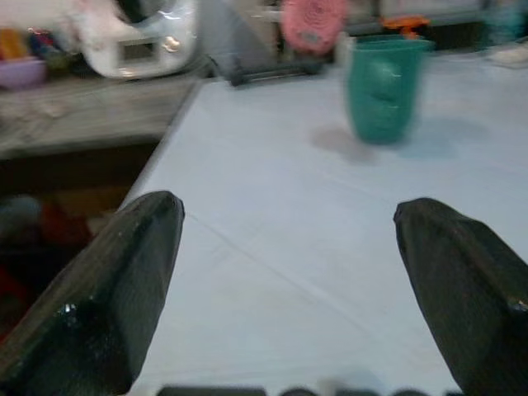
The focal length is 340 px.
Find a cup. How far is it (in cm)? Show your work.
Position in the image: (384, 87)
Opposite edges: (345, 77), (416, 97)
Apparent span = sqrt((416 - 345)^2 + (97 - 77)^2) = 74 px
True span: about 7.0 cm
Distance from the camera = focal length * true span / apparent span = 340 * 7.0 / 74 = 32.2 cm
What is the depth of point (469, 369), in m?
0.068
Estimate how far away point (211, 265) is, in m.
0.213
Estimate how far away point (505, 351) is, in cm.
5.9
